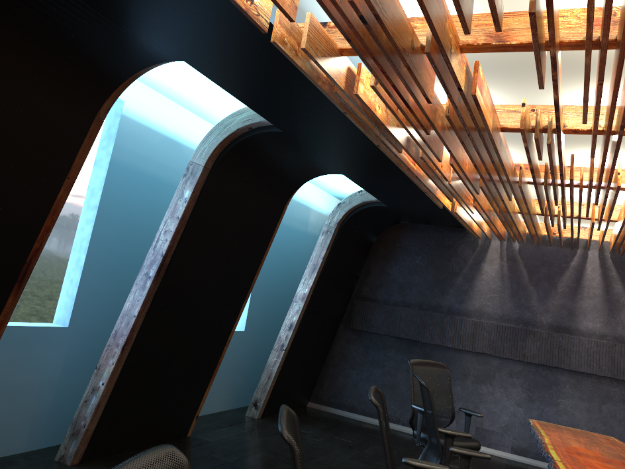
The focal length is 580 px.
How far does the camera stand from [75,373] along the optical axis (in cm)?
571

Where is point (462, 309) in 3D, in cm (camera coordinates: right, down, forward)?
(223, 110, 893)

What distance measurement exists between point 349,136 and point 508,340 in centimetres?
506

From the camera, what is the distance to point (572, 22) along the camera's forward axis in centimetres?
274

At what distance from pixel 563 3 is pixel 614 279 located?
5.97 metres

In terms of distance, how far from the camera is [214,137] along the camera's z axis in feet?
16.9

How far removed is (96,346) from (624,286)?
676 centimetres

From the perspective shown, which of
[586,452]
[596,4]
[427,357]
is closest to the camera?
[596,4]

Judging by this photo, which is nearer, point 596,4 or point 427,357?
point 596,4

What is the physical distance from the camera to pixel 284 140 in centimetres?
529

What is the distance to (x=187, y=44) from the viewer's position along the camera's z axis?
3.37 meters

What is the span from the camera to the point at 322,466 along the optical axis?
256 inches

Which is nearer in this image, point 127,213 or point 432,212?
point 127,213

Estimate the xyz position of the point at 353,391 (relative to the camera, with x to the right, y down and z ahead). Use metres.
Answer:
(0.62, 2.39, 9.41)

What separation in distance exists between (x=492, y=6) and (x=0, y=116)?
2.78 meters

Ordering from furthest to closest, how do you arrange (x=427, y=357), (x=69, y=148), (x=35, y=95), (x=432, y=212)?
(x=427, y=357)
(x=432, y=212)
(x=69, y=148)
(x=35, y=95)

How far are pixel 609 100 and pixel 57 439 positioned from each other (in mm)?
5366

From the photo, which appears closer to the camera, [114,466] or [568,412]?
[114,466]

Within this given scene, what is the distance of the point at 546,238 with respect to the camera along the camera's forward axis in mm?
8606

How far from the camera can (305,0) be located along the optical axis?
365 cm

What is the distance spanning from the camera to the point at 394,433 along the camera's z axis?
8.78m

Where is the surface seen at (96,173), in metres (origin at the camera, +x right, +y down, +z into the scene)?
(-2.15, -0.61, 5.73)

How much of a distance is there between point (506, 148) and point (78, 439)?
4290 mm
